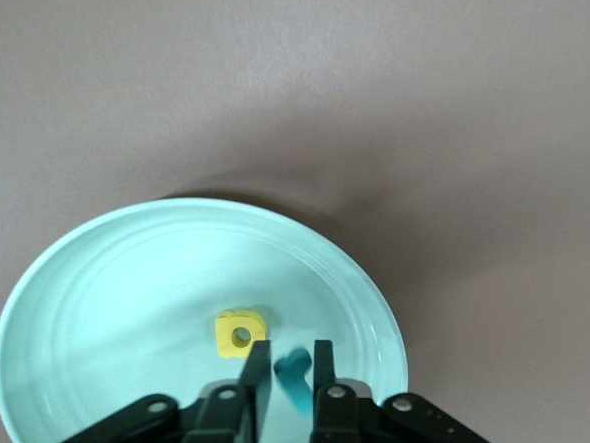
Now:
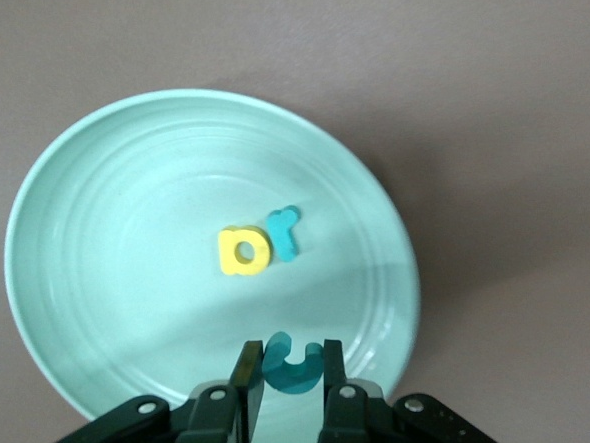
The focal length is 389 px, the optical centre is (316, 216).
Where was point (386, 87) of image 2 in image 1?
[375, 178]
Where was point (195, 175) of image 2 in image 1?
[190, 264]
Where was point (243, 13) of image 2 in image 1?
[236, 111]
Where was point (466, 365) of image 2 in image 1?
hidden
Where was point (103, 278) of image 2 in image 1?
[95, 364]
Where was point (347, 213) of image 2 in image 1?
[340, 298]
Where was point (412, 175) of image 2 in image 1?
[399, 257]
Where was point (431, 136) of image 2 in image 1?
[417, 222]
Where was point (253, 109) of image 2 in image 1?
[250, 212]
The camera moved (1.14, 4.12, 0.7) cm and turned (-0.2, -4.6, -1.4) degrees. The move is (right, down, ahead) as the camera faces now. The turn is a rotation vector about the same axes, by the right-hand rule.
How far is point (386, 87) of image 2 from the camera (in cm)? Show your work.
Match in image 1: (375, 178)
Lens distortion: small
With the camera's turn undone = (375, 178) rotated by (0.2, 4.6, 1.4) degrees = (408, 178)
Disparity in y = 178 - 87 = 91 px
Pixels from centre = 178 - 216 = -38 px
Depth = (focal length * move down - pixels from centre * move ahead) / disparity = (389 * 4.12 - (-38) * 0.7) / 91 = (1602.68 - (-26.6)) / 91 = 1629.28 / 91 = 17.9 cm
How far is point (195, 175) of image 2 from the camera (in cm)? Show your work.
Match in image 1: (190, 264)
Lens distortion: small
With the camera's turn undone = (190, 264) rotated by (0.2, 4.6, 1.4) degrees = (223, 259)
Disparity in y = 259 - 175 = 84 px
Pixels from centre = 259 - 216 = 43 px
Depth = (focal length * move down - pixels from centre * move ahead) / disparity = (389 * 4.12 - 43 * 0.7) / 84 = (1602.68 - 30.1) / 84 = 1572.58 / 84 = 18.7 cm
